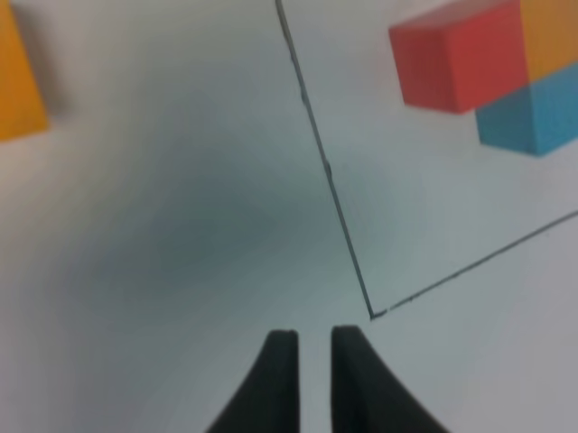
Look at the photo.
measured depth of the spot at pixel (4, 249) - 211 millimetres.
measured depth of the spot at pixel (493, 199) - 317 millimetres.
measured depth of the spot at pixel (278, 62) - 237 millimetres.
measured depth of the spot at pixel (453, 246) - 314 millimetres.
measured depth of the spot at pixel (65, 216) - 217 millimetres.
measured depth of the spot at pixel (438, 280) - 317 millimetres.
